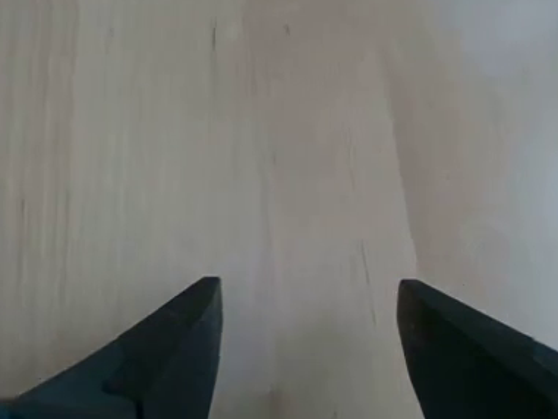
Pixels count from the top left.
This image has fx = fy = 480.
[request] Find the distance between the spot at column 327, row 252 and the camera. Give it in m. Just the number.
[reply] 0.129
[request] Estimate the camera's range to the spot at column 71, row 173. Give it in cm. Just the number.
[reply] 10.9
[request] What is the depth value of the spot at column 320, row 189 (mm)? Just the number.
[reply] 134
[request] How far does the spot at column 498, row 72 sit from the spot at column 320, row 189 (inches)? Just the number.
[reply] 3.9
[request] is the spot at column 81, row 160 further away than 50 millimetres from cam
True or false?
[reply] True
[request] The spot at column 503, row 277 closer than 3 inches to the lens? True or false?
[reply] False
